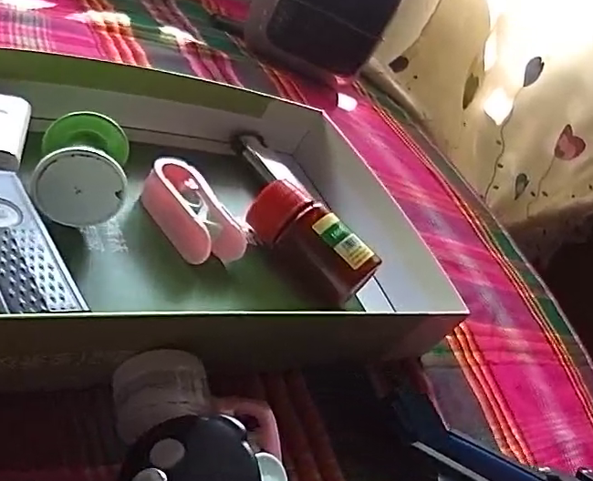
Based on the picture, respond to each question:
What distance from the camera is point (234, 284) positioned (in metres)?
0.225

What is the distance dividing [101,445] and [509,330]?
29.3 cm

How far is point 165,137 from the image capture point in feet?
0.904

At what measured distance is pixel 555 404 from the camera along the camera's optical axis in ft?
1.075

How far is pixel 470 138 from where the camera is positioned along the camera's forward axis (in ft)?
2.324

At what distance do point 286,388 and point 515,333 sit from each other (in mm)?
221

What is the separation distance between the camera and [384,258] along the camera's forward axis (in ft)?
0.948

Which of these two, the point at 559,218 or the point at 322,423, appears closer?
the point at 322,423

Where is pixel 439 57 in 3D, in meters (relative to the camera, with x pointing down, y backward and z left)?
(-0.254, -0.735, -0.205)

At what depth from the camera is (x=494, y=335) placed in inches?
13.26

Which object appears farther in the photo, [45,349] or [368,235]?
[368,235]

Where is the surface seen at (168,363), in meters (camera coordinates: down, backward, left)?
(0.033, -0.146, 0.034)

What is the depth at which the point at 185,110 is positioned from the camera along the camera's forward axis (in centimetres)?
27.7

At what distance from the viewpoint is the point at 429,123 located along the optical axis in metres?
0.656

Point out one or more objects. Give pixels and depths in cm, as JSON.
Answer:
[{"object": "red bottle", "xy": [316, 233], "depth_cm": 23.4}, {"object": "pink clip", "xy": [188, 206], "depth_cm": 21.5}, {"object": "green cardboard box", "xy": [64, 347], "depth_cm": 13.1}, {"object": "green-and-white spool", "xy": [81, 164], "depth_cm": 18.0}, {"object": "dark remote", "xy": [10, 243], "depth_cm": 14.5}]

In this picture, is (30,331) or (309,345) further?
(309,345)

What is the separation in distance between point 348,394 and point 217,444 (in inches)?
3.87

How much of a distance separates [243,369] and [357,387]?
0.198ft
